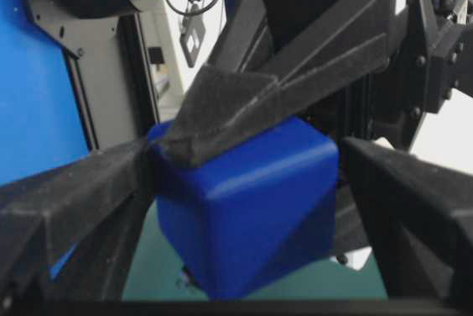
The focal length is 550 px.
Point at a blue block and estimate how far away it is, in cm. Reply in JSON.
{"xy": [246, 218], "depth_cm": 13.7}
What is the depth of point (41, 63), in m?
0.51
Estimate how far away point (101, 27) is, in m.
0.59
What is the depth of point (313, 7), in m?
0.19
